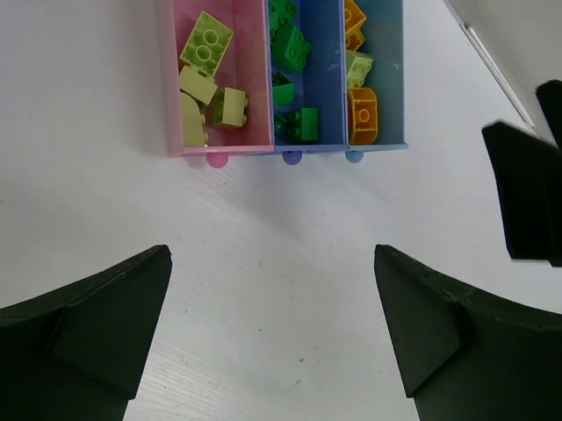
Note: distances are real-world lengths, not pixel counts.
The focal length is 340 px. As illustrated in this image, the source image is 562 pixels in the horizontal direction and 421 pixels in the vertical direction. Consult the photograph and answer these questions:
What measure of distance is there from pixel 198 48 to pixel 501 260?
0.552 m

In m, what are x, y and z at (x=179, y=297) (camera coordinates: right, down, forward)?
(-0.100, 0.080, 0.331)

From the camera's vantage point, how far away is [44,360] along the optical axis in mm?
74

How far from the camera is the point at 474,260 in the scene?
527mm

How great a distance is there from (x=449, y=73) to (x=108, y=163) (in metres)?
0.443

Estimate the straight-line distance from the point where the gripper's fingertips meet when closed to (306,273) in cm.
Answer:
25.0

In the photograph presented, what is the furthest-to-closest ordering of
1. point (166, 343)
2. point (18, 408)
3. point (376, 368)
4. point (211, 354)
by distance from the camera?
point (376, 368), point (211, 354), point (166, 343), point (18, 408)

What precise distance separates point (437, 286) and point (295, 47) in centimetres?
29.9

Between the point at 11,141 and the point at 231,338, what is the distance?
0.854 ft

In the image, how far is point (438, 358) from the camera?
0.293ft

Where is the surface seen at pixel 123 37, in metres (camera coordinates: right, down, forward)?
(-0.137, -0.152, 0.290)

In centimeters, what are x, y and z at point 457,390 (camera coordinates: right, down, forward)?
(4.1, 4.1, 7.9)

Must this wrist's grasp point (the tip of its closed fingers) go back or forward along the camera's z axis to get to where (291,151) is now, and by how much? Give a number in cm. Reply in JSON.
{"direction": "forward", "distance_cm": 14.4}

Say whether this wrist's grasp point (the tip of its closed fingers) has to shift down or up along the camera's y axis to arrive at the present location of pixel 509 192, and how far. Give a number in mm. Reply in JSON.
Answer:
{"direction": "up", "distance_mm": 30}

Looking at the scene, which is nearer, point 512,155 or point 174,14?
point 512,155

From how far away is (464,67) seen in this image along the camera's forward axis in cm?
48.1

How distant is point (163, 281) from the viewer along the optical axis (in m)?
0.145

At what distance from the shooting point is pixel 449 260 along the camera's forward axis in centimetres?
50.0

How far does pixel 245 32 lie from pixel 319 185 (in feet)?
0.563

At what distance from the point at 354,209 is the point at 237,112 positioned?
0.613ft

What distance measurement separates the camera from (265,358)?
14.91 inches

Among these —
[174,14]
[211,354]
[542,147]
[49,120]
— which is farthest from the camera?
[211,354]

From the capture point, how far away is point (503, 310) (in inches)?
2.97

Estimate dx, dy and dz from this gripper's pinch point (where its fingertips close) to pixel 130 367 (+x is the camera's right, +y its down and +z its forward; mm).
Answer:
(-45, 35, -36)

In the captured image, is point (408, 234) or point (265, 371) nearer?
point (265, 371)

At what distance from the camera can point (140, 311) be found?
122 millimetres

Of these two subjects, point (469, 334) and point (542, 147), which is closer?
point (469, 334)
